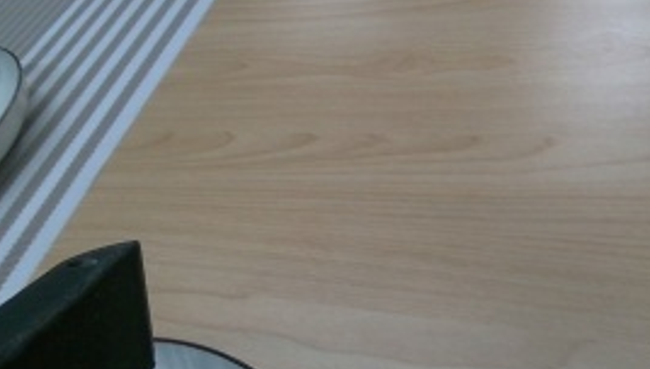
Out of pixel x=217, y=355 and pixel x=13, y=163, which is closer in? Pixel x=217, y=355
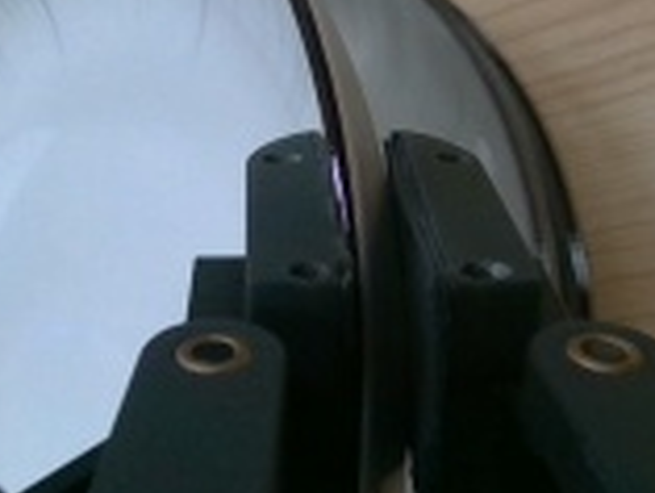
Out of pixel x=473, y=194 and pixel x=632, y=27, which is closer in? Pixel x=473, y=194
